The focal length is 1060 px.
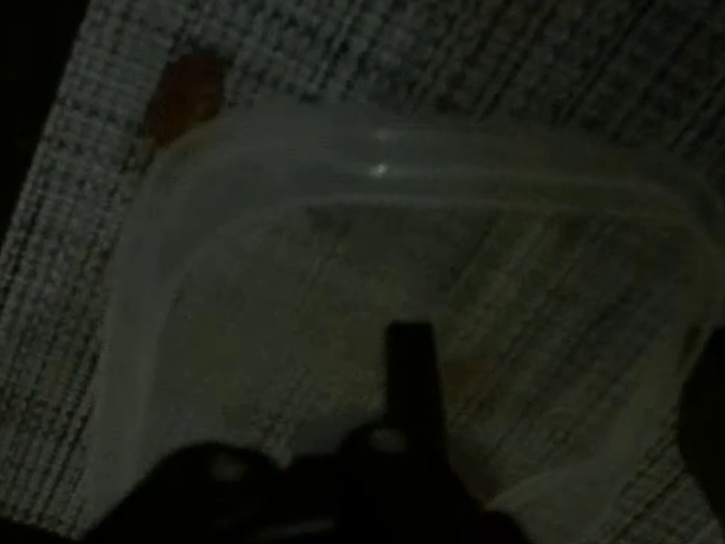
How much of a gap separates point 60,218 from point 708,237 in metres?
0.111

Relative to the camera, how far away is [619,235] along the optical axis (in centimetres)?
17.9

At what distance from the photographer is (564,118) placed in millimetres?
168

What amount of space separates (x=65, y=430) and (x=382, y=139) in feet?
0.314

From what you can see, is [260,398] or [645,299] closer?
[645,299]

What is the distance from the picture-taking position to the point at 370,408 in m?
0.208

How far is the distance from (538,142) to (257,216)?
1.89 inches

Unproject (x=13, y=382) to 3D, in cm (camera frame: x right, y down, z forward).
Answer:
(-6.9, 2.2, 21.0)

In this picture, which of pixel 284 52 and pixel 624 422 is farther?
pixel 624 422

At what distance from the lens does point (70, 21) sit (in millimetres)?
163

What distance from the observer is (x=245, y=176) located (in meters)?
0.174

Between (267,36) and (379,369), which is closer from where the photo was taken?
(267,36)

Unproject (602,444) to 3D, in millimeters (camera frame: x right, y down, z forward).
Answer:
(47, 34, 210)

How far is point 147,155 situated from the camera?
178 millimetres

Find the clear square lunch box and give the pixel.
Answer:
(413,154)

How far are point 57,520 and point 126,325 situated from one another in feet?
0.204

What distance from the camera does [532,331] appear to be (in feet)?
0.636

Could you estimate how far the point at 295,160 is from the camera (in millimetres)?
171
